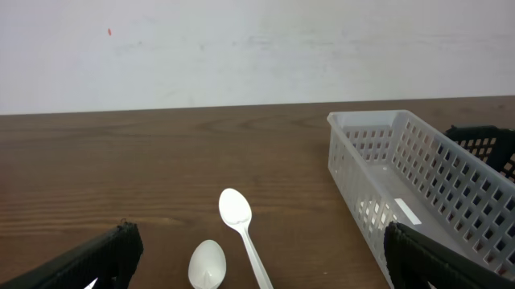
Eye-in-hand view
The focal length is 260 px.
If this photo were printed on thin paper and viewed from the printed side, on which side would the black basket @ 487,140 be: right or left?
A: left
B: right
B
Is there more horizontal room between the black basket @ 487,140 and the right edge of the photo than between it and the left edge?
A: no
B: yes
A
